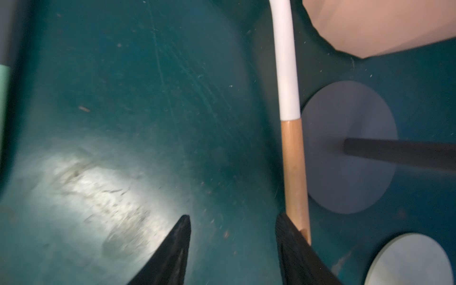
jaw tip to the wooden handle at (296,203) distance (inches):
2.8
